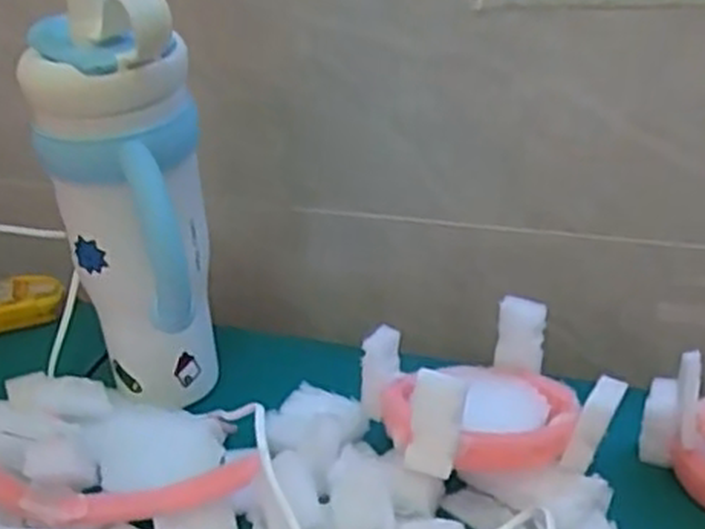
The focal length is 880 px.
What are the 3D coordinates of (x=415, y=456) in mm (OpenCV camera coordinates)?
(34, 108, 485)

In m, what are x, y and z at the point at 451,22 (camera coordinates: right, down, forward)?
(0.069, -0.172, 0.680)

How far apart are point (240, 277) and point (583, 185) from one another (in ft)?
1.079

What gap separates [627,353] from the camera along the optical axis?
30.33 inches

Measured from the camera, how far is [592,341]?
776 mm

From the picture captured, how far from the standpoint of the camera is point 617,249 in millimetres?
736

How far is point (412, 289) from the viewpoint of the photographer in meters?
0.822

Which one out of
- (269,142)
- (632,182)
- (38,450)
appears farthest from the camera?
(269,142)

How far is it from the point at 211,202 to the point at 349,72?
0.177m

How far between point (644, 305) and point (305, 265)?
0.984 feet

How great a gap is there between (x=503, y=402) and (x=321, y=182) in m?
0.317

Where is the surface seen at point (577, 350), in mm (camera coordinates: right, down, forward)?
(192, 78, 783)

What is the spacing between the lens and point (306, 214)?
809 millimetres

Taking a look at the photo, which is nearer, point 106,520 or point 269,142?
point 106,520

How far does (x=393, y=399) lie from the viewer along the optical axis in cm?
54.3

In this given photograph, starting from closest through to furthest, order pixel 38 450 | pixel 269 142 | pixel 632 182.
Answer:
pixel 38 450
pixel 632 182
pixel 269 142

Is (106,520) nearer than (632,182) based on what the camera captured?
Yes

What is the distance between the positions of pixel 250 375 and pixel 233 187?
209mm

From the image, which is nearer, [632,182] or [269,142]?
[632,182]

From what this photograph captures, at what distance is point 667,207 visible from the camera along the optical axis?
2.307ft

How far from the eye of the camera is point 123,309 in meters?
0.573

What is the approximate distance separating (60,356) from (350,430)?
23.7 centimetres

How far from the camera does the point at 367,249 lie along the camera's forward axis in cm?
81.5
